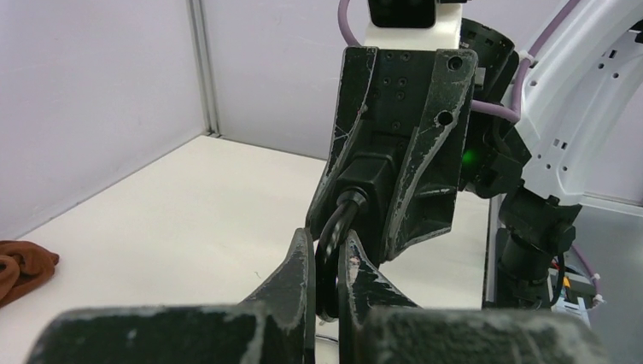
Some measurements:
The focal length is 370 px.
camera to the point at (253, 207) distance pls
Measure in centimetres.
Answer:
The camera is 68.2 cm from the point at (253, 207).
What's the range from the camera to the point at (153, 183), in centimetres?
Answer:
75.1 cm or so.
From where this photo was taken, how far away is the point at (73, 188), in centimetres?
Answer:
69.9 cm.
From where the camera sits, does the point at (580, 29) lie nearer than the point at (69, 275)?
Answer:
yes
Let me know the depth of the point at (607, 214). Measure in centimetres.
Answer:
Roughly 66.6 cm from the viewpoint.
camera to the point at (514, 284) distance pls
Measure in centimetres.
Answer:
Approximately 50.3 cm.
Find the distance between the point at (253, 207) and the point at (69, 275). Measure in centimetres.
Answer:
Roughly 29.1 cm.
